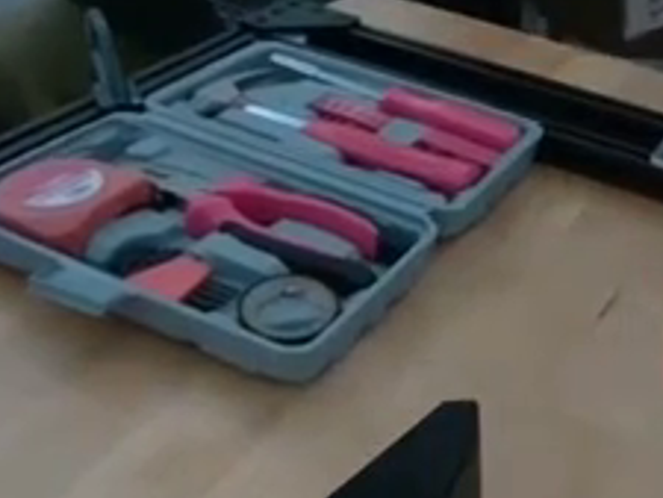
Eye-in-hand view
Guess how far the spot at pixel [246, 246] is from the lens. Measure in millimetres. About 463 mm.
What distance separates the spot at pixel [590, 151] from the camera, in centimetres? About 55.7 cm.
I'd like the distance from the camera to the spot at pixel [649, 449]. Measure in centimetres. About 37.7 cm.
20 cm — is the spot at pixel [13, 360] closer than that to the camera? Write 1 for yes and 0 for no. 0
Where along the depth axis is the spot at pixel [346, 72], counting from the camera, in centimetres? About 62.7 cm.
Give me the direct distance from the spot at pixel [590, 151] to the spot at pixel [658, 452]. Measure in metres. About 0.232 m.
